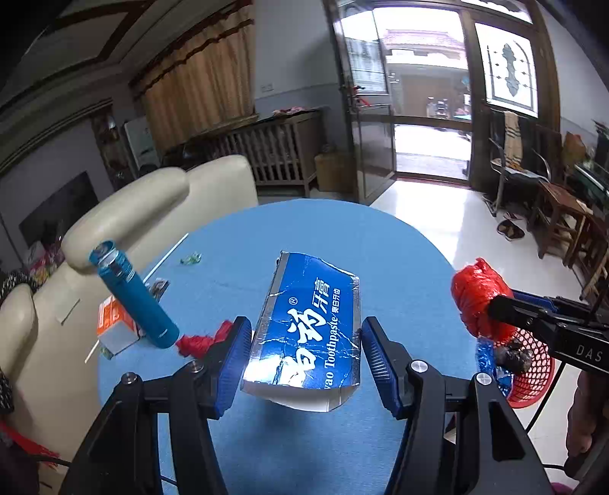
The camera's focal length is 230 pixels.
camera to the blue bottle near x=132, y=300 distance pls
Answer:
The distance from the camera to the blue bottle near x=132, y=300 is 31.9 cm.
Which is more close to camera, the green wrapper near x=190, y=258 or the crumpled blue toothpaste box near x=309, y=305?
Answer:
Of the green wrapper near x=190, y=258 and the crumpled blue toothpaste box near x=309, y=305, the one in front from the camera's view is the crumpled blue toothpaste box.
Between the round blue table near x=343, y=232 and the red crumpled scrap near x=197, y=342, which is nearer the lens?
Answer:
Of the red crumpled scrap near x=197, y=342 and the round blue table near x=343, y=232, the one in front from the camera's view is the red crumpled scrap.
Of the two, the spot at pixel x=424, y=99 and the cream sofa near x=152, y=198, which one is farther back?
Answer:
Measured from the camera, the farther of the spot at pixel x=424, y=99 and the cream sofa near x=152, y=198 is the spot at pixel x=424, y=99.
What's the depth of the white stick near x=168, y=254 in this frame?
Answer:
The image puts the white stick near x=168, y=254 at a depth of 67.7 cm.
